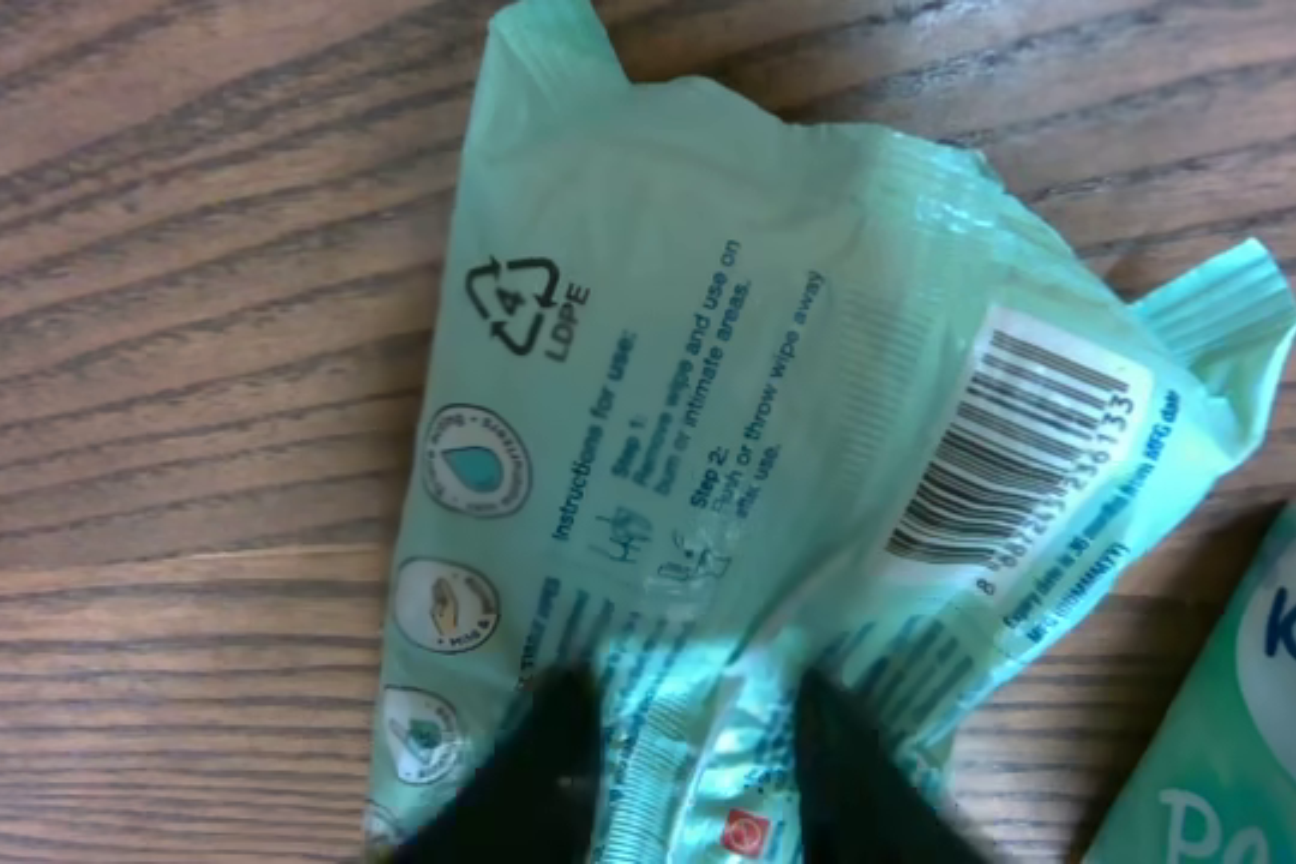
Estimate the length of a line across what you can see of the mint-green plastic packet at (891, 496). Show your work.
True size ≈ 7.5 cm
Endpoints: (422, 416), (1155, 542)
Apparent size = √((1155 - 422)² + (542 - 416)²) = 744 px
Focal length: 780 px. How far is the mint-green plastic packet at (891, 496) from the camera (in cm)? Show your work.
Distance from the camera = focal length · true size / apparent size = 780 · 7.5 / 744 = 7.9 cm
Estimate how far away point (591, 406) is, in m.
0.076
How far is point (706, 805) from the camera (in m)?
0.095
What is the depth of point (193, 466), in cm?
11.0
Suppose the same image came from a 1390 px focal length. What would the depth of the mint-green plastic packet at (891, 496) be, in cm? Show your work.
Distance from the camera = focal length · true size / apparent size = 1390 · 7.5 / 744 = 14.0 cm
